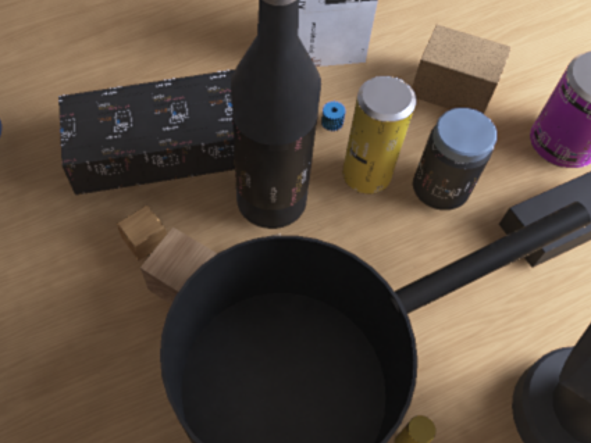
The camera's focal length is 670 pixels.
Query: Find the distance between the gear seen at (333,115) and the box seen at (148,132). Answer in a sentence.
Result: That's roughly 20.7 centimeters.
Query: Find the distance between the block seen at (174,264) and point (402,171). Answer in a sentence.
Result: That's roughly 27.9 centimeters.
Query: Find the distance between point (319,163) and point (427,154). Answer in a sentence.
Result: That's roughly 12.8 centimeters.
Query: Find the distance between point (363,311) and point (397,293). Answer in a sentence.
Result: That's roughly 7.5 centimeters.
Query: Find the distance between point (246,168) and point (209,428). Answer in a sentence.
Result: That's roughly 23.9 centimeters.
Query: What distance is the gear seen at (333,115) from the camera at? Tell me briefly.
Result: 75.4 centimeters.
Query: Camera distance of the box seen at (148,132)? Answer in a sentence.
Result: I'd say 68.9 centimeters.
Query: Which is closer: point (363,311), point (402,171)? Tell me briefly.
Result: Should be point (363,311).
